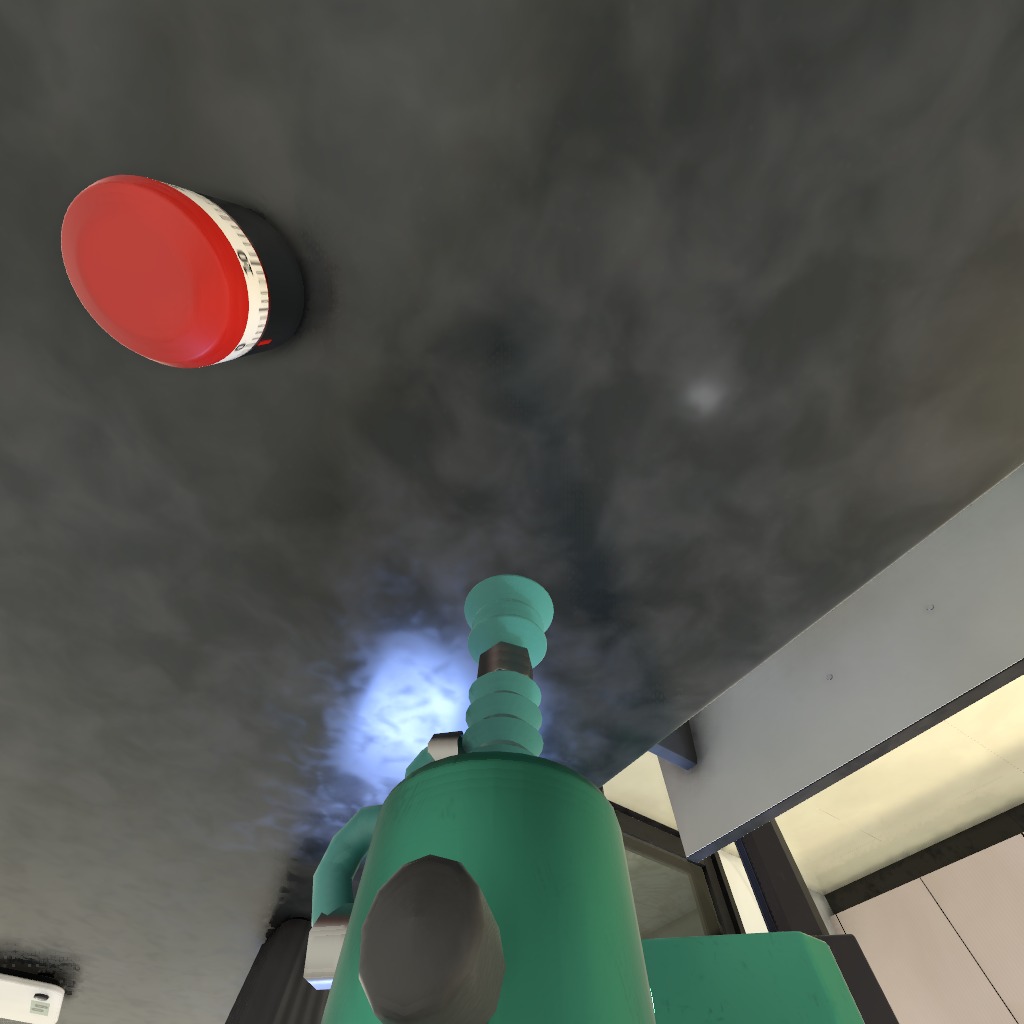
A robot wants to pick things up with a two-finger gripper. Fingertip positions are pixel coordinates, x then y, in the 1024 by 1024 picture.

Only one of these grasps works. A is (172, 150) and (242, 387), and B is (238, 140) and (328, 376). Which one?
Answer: A

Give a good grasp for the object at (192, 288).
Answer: [[164, 153], [229, 385]]

